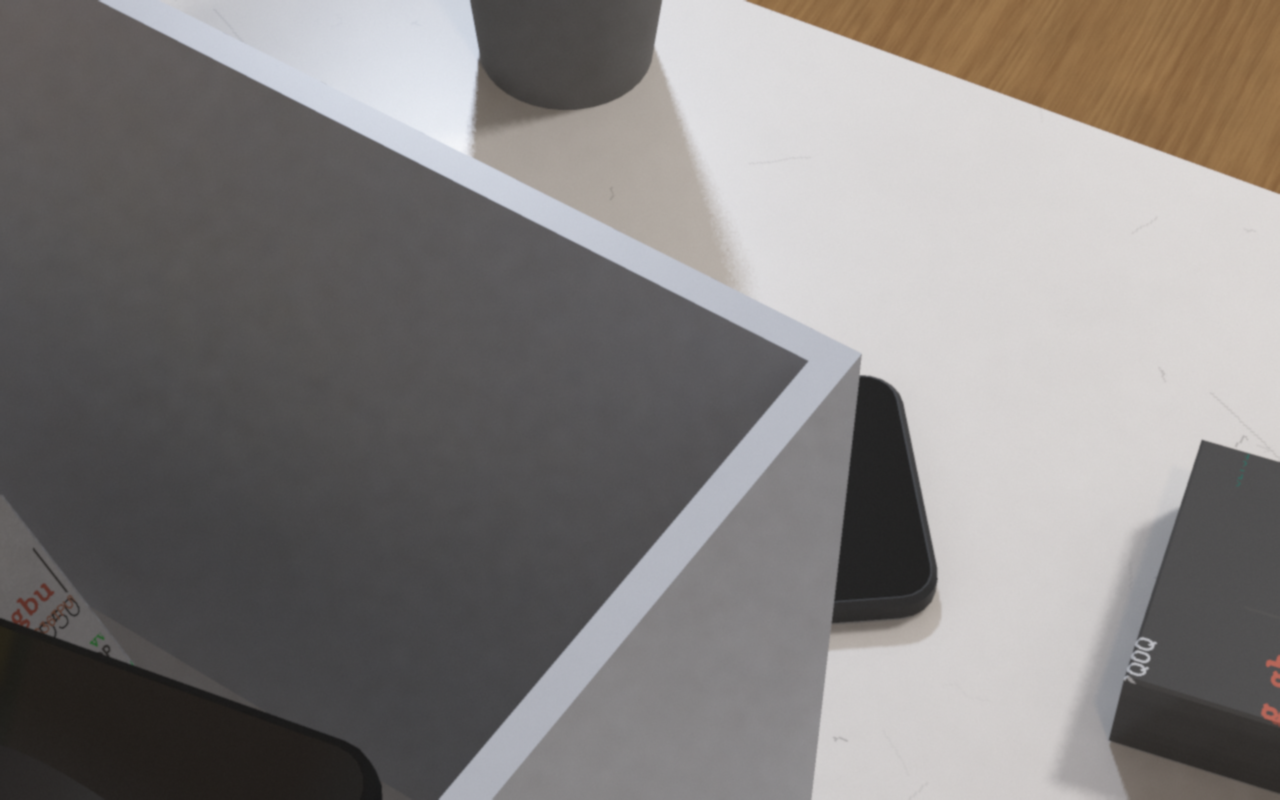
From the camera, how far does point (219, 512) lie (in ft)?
2.13

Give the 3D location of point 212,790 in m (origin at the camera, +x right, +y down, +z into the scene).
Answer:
(-0.077, 0.070, 0.533)

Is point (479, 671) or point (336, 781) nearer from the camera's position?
point (336, 781)

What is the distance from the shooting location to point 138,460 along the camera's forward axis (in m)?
0.66

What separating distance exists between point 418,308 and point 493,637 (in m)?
0.09

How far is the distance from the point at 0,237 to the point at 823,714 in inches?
8.87

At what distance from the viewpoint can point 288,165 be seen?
21.32 inches

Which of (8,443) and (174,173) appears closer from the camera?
(174,173)

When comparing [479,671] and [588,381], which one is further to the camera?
[479,671]

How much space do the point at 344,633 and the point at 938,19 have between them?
1.27 meters

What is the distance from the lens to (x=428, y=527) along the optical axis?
59.9 cm

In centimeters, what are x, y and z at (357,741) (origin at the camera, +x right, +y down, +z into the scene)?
(-6.5, 7.9, 68.4)

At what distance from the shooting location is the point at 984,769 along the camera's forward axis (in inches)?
27.52

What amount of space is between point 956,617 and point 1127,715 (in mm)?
53

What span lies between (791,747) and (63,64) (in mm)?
190

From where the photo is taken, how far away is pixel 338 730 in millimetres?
686

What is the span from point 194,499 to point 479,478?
0.10 m

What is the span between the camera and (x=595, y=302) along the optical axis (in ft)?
1.69

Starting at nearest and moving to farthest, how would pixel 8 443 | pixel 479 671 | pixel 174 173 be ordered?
pixel 174 173, pixel 479 671, pixel 8 443

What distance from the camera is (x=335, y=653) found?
26.02 inches

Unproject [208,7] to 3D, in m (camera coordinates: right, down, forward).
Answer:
(-0.125, -0.114, 0.863)

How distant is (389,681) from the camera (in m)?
0.66

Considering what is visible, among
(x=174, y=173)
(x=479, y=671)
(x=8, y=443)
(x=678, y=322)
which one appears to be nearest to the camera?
(x=678, y=322)
